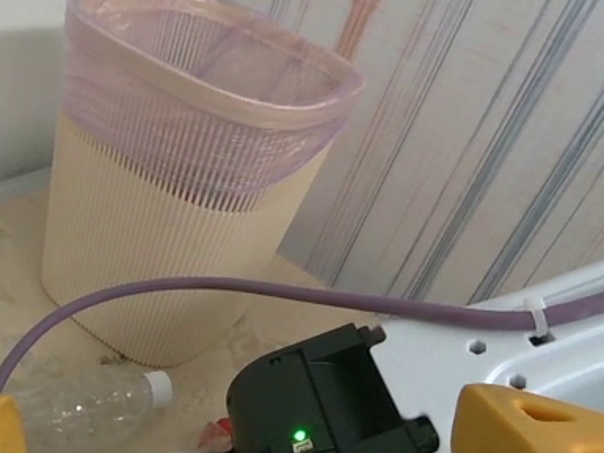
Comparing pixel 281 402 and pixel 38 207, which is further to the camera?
pixel 38 207

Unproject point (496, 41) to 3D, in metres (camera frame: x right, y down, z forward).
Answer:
(0.221, -0.213, 0.719)

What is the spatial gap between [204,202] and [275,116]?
93mm

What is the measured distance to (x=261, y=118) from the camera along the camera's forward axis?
43.6 centimetres

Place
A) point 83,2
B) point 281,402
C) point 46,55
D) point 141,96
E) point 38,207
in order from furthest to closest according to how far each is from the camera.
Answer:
point 46,55, point 38,207, point 83,2, point 141,96, point 281,402

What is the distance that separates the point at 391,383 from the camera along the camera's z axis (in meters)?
0.238

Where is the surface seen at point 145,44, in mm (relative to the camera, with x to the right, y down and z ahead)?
(-164, -191, 619)

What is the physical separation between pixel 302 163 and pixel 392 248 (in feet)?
1.201

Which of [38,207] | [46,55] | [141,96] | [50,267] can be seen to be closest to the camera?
[141,96]

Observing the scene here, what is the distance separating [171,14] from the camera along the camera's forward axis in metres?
0.629

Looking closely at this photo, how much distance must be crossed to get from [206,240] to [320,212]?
1.295 ft

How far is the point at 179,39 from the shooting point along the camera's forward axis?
2.138 ft

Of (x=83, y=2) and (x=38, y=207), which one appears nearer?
(x=83, y=2)

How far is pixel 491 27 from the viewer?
2.350 feet

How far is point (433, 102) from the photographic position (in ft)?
2.525

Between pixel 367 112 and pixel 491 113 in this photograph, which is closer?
pixel 491 113

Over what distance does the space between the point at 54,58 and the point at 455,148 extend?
544 mm

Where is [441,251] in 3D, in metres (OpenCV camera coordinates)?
(0.179, 0.031, 0.823)

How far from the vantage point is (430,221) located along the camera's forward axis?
818 mm

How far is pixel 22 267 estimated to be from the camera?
63.7cm

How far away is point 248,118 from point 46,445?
0.309 meters

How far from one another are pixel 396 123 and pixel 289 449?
623 millimetres

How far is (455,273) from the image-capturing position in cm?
82.3
